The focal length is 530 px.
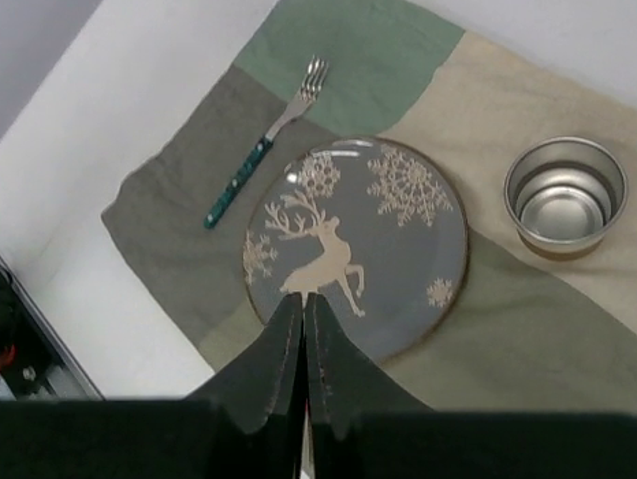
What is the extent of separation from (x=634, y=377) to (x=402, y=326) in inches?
6.84

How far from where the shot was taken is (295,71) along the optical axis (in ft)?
1.907

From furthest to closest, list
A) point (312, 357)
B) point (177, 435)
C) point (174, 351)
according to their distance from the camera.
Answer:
point (174, 351) → point (312, 357) → point (177, 435)

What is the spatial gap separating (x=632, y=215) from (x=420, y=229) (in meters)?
0.165

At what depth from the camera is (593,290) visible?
0.412 meters

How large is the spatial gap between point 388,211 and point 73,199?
41.6 cm

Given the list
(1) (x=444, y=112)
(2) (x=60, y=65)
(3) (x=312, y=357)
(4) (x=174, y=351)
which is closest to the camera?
(3) (x=312, y=357)

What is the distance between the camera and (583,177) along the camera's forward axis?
0.417 meters

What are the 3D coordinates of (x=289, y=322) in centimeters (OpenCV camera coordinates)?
(-0.6, 1.8, 11.6)

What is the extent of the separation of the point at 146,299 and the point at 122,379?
0.293 ft

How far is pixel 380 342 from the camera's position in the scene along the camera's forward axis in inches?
17.86

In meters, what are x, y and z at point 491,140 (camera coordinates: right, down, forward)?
(0.152, -0.087, 0.472)

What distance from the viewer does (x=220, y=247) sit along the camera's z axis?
1.820 ft

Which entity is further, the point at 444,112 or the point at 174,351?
the point at 174,351

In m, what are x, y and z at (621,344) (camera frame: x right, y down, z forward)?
(0.225, 0.078, 0.396)

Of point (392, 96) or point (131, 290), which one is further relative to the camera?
point (131, 290)

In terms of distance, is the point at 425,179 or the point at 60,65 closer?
the point at 425,179

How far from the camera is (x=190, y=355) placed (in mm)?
539

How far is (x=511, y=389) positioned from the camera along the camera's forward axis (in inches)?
16.36

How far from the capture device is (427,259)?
463 millimetres

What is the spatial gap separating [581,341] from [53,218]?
610 millimetres

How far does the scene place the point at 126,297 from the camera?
59.2 centimetres

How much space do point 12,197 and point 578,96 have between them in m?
0.693
